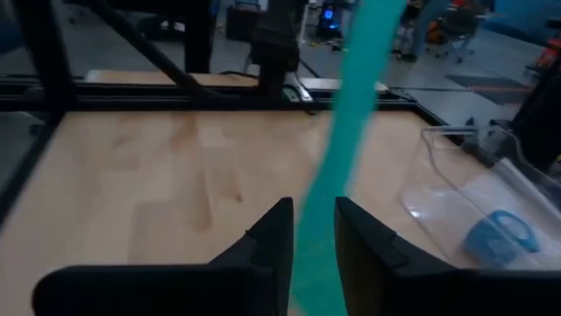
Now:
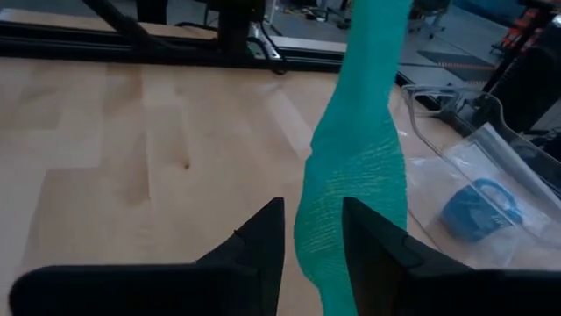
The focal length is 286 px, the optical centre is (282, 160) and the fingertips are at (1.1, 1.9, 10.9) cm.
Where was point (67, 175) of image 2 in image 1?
[150, 207]
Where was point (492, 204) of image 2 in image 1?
[505, 234]
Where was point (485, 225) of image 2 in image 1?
[502, 253]
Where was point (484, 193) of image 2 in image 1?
[499, 224]
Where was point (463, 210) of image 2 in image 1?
[482, 239]
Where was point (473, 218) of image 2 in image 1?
[491, 246]
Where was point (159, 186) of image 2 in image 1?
[219, 216]
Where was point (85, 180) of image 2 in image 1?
[163, 212]
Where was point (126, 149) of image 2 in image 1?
[191, 185]
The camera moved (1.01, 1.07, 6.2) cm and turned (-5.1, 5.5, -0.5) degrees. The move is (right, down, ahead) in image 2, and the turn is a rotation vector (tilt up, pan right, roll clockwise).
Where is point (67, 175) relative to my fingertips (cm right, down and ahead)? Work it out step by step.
Match in image 1: (150, 207)
Lens distortion: small
Corrected for the turn = (150, 207) rotated by (5.1, -5.5, 0.5) degrees = (116, 182)
Parallax in x = 116 - 67 = 49 px
Pixels from centre = 116 - 282 = -166 px
Depth = (focal length * move right - pixels from centre * move ahead) / parallax = (286 * 1.01 - (-166) * 6.2) / 49 = (288.86 - (-1029.2)) / 49 = 1318.06 / 49 = 26.9 cm
Right of the camera ~ -20.5 cm
Down from the camera ~ 1.4 cm
From the fingertips = (right, down, depth) - fingertips = (-20.5, 1.4, 26.9) - (1.1, 1.9, 10.9) = (-21.6, -0.5, 16.0) cm
Between the fingers? no
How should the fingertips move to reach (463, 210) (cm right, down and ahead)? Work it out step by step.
Match in image 1: (482, 239)
Lens distortion: small
Corrected for the turn = (482, 239) rotated by (5.1, -5.5, 0.5) degrees = (440, 210)
Parallax in x = 440 - 463 = -23 px
Pixels from centre = 440 - 282 = 158 px
Depth = (focal length * move right - pixels from centre * move ahead) / parallax = (286 * 1.01 - 158 * 6.2) / (-23) = (288.86 - 979.6) / (-23) = -690.74 / (-23) = 30.0 cm
Right of the camera = (x - centre x) * depth / focal length = (463 - 282) * 30.0 / 286 = 19.0 cm
Down from the camera = (y - centre y) * depth / focal length = (210 - 160) * 30.0 / 286 = 5.2 cm
From the fingertips = (right, down, depth) - fingertips = (19.0, 5.2, 30.0) - (1.1, 1.9, 10.9) = (17.9, 3.3, 19.1) cm
Between the fingers? no
